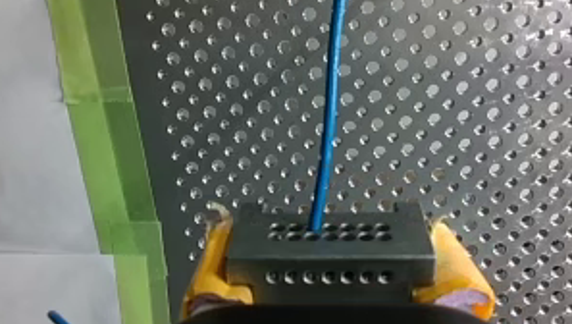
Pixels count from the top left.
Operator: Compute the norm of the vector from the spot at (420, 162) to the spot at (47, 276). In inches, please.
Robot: 12.2
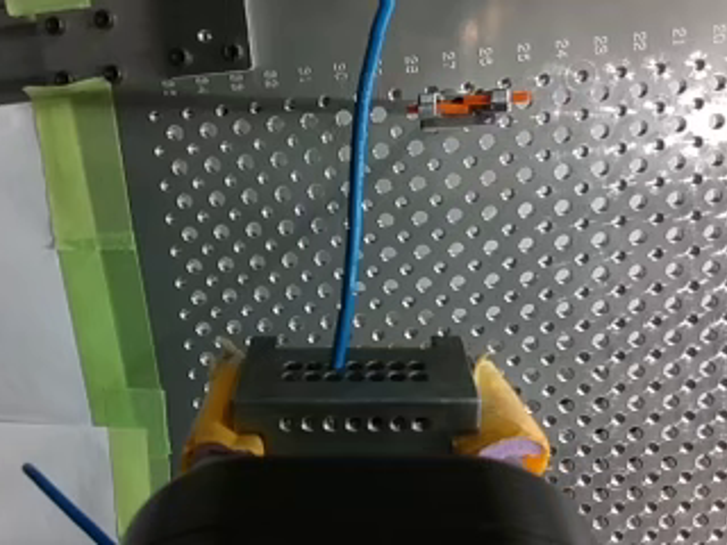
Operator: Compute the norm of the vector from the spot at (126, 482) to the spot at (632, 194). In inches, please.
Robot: 14.5
